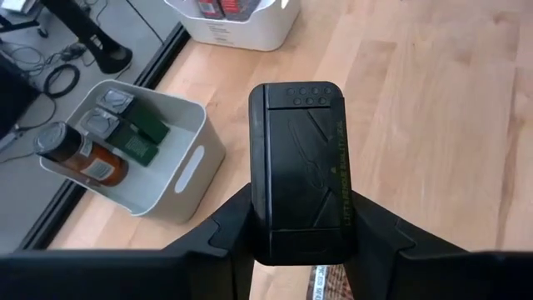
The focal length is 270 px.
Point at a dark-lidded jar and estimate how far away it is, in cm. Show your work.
Position in the image: (62, 145)
Opposite edges: (73, 170), (89, 139)
Size in the image = √((89 − 73)² + (170 − 139)²) = 35 px
True size ≈ 4.1 cm
Depth = focal length × true size ÷ size in the image = 270 × 4.1 ÷ 35 = 31.6 cm
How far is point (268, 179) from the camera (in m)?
0.081
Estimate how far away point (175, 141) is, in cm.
38.9
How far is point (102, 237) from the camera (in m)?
0.351
